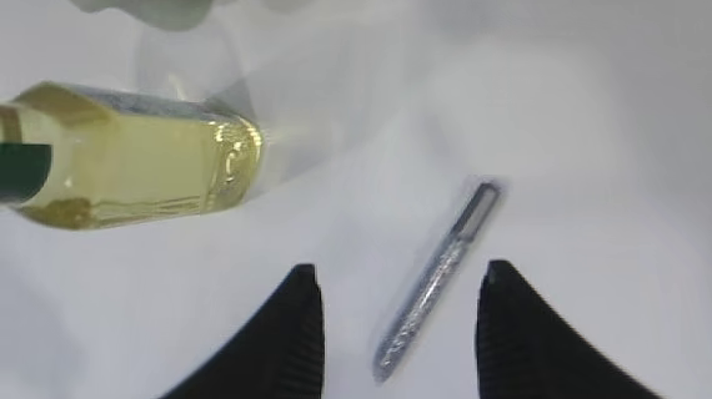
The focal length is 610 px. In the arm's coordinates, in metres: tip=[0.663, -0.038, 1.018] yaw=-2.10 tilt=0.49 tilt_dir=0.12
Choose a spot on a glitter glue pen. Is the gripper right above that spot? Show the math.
Glitter glue pen: pixel (437, 279)
Where the gripper would land: (516, 179)
Gap right in the picture ≈ -0.042 m
Gap up in the picture ≈ -0.056 m
Picture right, in the arm's axes = (cos(yaw), sin(yaw)) = (cos(-2.10), sin(-2.10)) = (-0.505, -0.863)
Picture up, in the arm's axes = (-sin(yaw), cos(yaw)) = (0.863, -0.505)
Move = gap right × picture right + gap up × picture up = -0.042 × (-0.505, -0.863) + (-0.056) × (0.863, -0.505) = (-0.027, 0.065) m
Goal = tip + move = (0.663, -0.038) + (-0.027, 0.065) = (0.636, 0.027) m
Length of the move = √((-0.027)² + 0.065²) = 0.070 m
Lined up (within 0.02 m)? 0.070 ≥ 0.02, so no
